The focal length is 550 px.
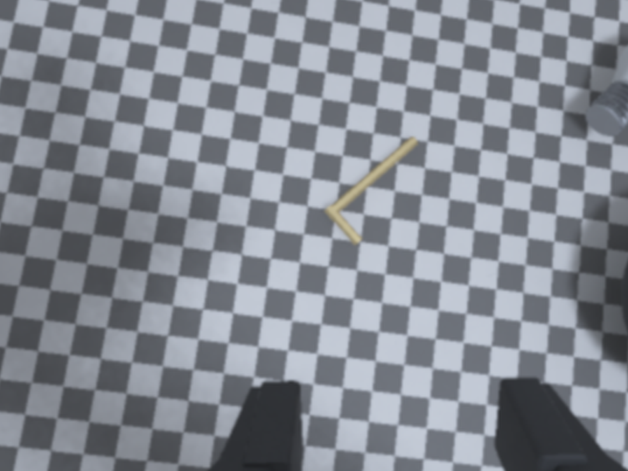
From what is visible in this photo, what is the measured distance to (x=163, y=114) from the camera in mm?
354

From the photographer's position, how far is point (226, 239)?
0.344 meters

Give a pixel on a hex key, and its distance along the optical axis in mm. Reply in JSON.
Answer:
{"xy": [364, 186], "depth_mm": 348}

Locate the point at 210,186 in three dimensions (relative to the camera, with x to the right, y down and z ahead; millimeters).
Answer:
(-65, -31, 349)

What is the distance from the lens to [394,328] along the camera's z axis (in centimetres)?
34.1

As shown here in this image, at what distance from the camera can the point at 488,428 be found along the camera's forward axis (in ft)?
1.095

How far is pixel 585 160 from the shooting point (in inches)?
14.38

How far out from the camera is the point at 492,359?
34.1cm

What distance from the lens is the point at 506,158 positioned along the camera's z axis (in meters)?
0.362

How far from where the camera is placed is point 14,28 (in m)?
0.358
